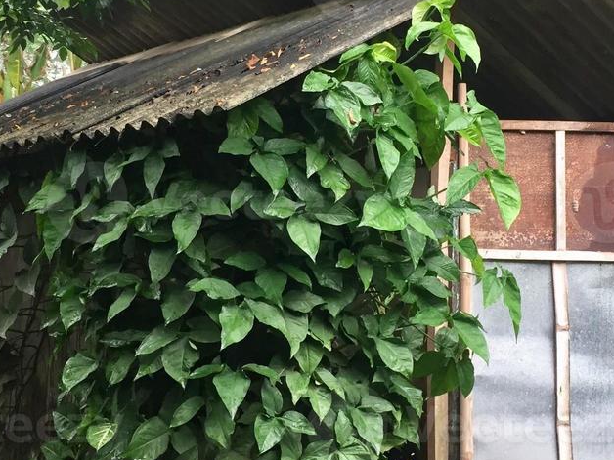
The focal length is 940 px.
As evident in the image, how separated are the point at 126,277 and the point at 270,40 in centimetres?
133

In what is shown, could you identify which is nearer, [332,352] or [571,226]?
[332,352]

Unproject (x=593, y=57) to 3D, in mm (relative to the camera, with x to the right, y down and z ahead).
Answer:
(1434, -864, 4646)

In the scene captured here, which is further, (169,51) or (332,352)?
(169,51)

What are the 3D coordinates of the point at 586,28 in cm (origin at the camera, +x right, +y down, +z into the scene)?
(135, -97, 450)

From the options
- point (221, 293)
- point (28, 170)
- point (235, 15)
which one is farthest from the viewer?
point (235, 15)

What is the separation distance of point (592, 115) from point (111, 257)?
285 centimetres

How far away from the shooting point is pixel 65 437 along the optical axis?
3657mm

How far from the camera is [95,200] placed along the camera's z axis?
354 centimetres

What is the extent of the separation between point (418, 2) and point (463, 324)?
1249mm

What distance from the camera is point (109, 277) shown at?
3346 mm

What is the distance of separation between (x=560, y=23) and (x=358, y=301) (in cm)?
183

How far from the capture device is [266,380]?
3297mm

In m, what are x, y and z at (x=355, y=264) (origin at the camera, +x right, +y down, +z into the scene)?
(0.18, 0.12, 3.41)

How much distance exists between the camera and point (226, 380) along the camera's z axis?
320 centimetres

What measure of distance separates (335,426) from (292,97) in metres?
1.19

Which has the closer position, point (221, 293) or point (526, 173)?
point (221, 293)

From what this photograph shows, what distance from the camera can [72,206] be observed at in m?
3.64

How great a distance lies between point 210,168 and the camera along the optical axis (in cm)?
352

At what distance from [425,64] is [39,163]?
184 cm

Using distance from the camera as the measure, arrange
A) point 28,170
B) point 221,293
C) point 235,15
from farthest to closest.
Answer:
point 235,15, point 28,170, point 221,293

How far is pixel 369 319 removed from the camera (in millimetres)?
3534

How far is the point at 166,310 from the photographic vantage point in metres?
3.26
